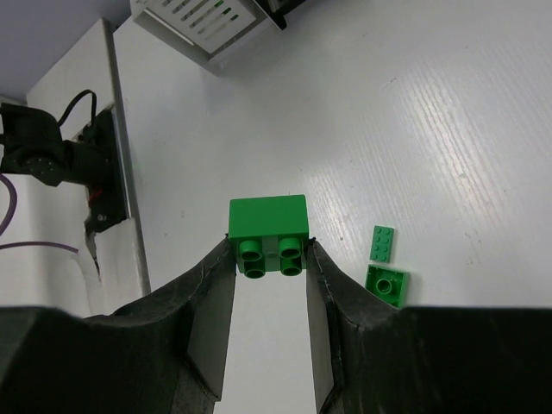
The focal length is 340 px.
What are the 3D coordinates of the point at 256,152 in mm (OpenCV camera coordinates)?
(-31, -63, 403)

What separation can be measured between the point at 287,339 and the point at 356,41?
0.320m

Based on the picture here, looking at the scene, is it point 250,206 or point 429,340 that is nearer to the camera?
point 429,340

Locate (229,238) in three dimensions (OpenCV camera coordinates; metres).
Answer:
(-0.021, 0.013, 0.133)

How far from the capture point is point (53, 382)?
0.038 m

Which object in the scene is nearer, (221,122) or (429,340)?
(429,340)

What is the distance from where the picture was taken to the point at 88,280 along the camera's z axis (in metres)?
0.541

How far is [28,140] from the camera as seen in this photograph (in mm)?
416

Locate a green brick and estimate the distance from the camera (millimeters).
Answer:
[267,226], 135 millimeters

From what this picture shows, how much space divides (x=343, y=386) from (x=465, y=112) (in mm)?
297

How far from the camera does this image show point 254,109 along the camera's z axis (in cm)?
41.5

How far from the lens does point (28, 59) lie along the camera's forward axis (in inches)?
26.07

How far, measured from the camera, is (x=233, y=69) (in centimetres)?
44.2

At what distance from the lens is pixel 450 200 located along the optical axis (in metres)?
0.289

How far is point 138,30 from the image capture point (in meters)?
0.568

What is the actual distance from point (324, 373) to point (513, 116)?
290 mm

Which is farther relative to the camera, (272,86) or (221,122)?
(221,122)

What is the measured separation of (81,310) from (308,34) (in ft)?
1.766
